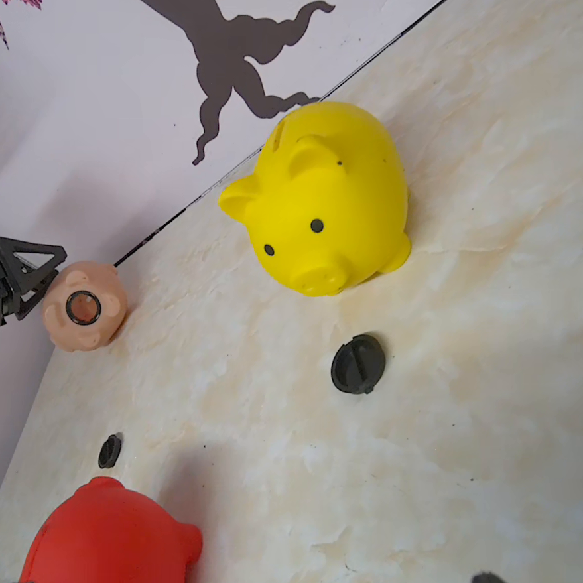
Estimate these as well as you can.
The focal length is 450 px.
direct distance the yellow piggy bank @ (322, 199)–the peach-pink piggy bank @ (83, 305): 449 mm
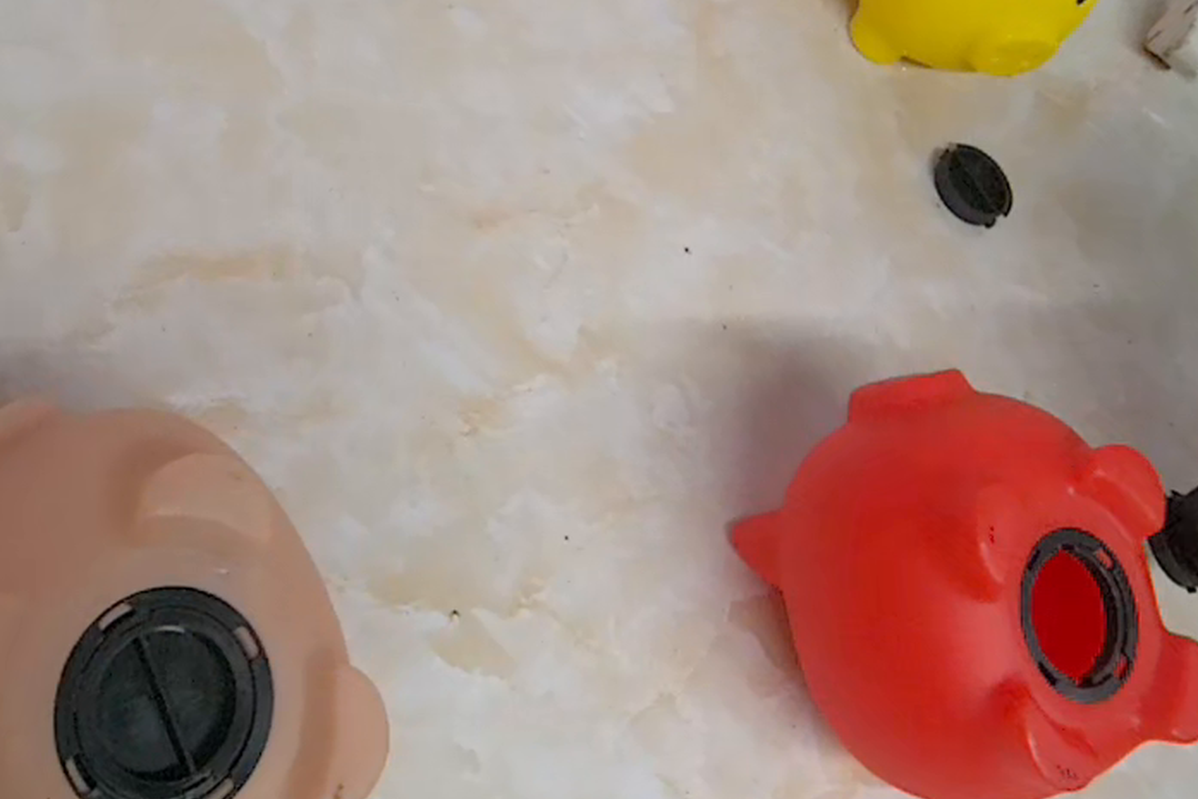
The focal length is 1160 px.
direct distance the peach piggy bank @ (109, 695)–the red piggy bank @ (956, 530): 218 mm
